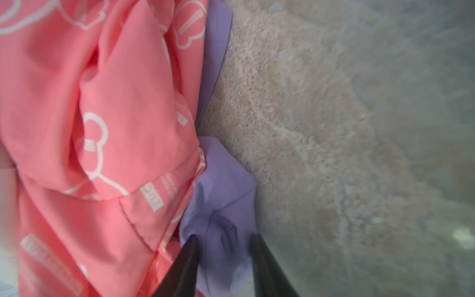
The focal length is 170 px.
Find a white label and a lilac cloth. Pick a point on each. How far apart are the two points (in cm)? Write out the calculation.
White label: pixel (149, 191), depth ≈ 7.9 cm
Lilac cloth: pixel (220, 13), depth ≈ 12.1 cm
Difference across the image ≈ 11.5 cm
Depth difference = 12.1 − 7.9 = 4.2 cm
Distance = √(difference across the image² + depth difference²) = √(11.5² + 4.2²) = 12.2 cm
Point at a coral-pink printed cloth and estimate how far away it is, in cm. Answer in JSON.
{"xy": [101, 63], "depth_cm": 7.0}
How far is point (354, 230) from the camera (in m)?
0.072
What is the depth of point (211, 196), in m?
0.094
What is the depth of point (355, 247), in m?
0.072
